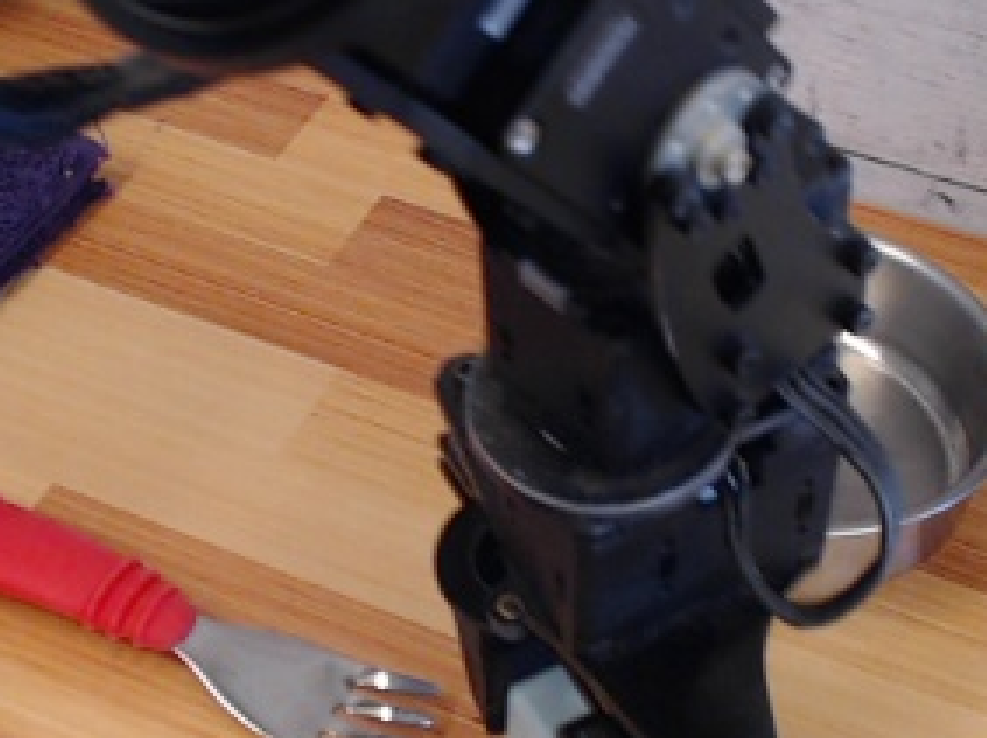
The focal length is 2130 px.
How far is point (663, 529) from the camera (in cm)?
31.5
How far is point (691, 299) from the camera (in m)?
0.260
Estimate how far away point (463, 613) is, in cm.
37.7
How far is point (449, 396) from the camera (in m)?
0.367
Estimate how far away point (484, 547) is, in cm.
36.5
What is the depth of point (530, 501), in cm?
30.0
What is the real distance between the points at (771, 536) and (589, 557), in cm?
3.6
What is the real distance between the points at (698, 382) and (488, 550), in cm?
9.6
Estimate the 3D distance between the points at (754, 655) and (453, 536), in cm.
6.1
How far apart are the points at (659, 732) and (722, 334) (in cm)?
7.8
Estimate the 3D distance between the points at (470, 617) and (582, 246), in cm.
10.9
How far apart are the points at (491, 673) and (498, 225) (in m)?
0.124
